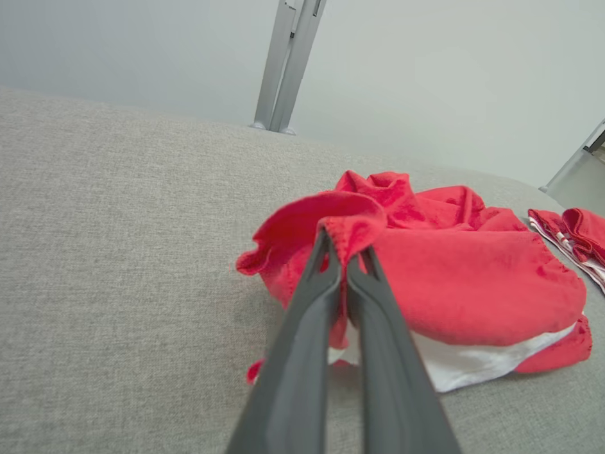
> If you measured from the camera, would point <5, 210> or point <5, 302> be closer?
point <5, 302>
> How far away from the viewer does the garment at <475, 286> sit? Give it in centimeters.
15.5 cm
> Estimate how far from the lens point <243, 109> is. Give it in centimeters.
64.7 cm
> Tell me how far into the scene point <207, 206> sits, measured from the camera. Give it in centimeters.
23.8 cm
> Would point <421, 155> be more than 40 cm from the camera in this shot?
yes
> Taking depth into account, what's the distance between point <5, 210> and the garment at <475, 286>? Give it in centimeters.
26.7 cm
> Compare the depth of point <97, 72> and point <143, 438>; which is closer to the camera?
point <143, 438>
